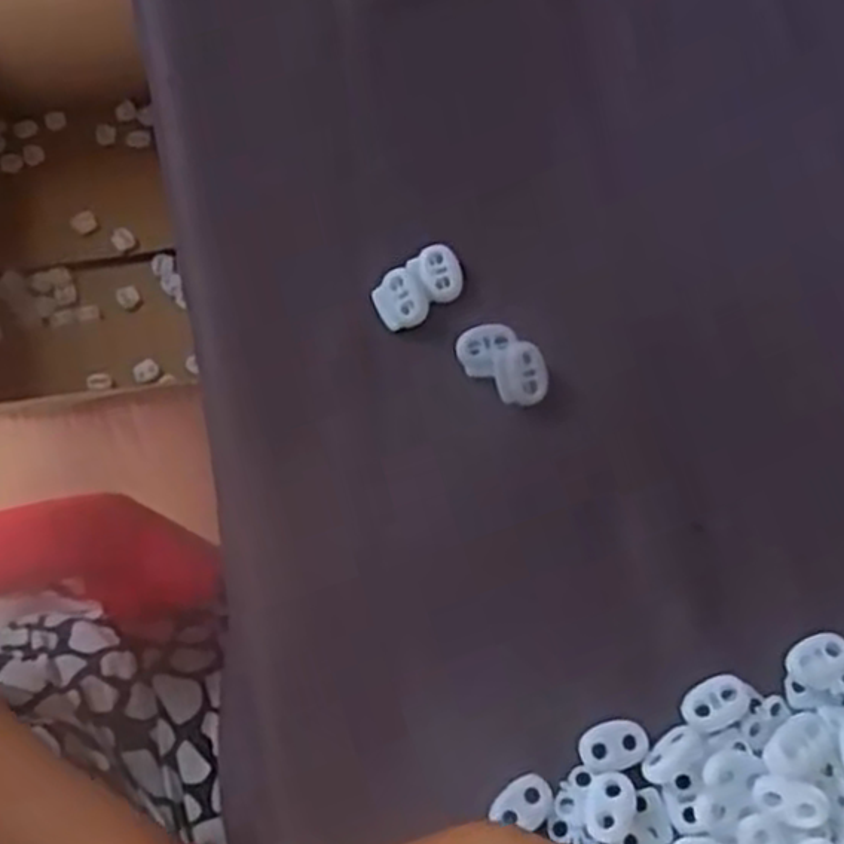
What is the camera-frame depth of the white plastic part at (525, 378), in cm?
37.4
